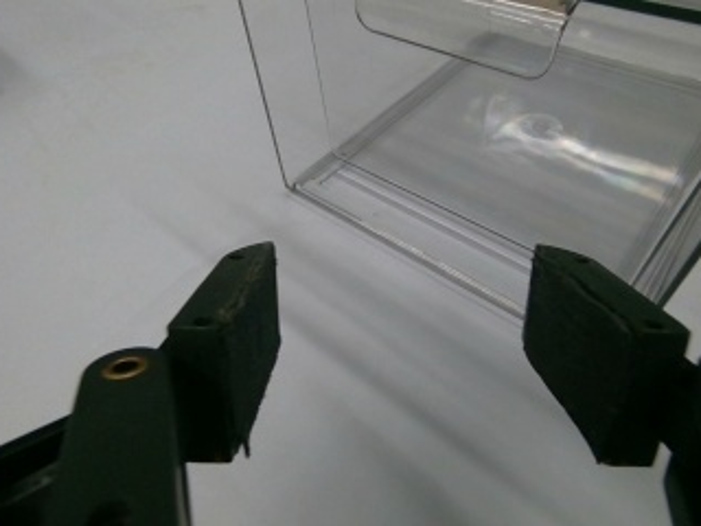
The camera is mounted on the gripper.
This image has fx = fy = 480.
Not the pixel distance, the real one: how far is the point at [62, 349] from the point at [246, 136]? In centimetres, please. Approximately 13.8cm
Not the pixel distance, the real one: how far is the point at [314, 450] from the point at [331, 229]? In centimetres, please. Approximately 9.6cm
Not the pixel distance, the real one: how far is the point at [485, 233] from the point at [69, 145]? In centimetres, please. Approximately 23.1cm
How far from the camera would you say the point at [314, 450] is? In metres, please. Approximately 0.153m
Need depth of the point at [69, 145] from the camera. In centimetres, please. Approximately 26.9cm
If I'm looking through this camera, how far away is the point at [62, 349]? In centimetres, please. Approximately 18.4cm
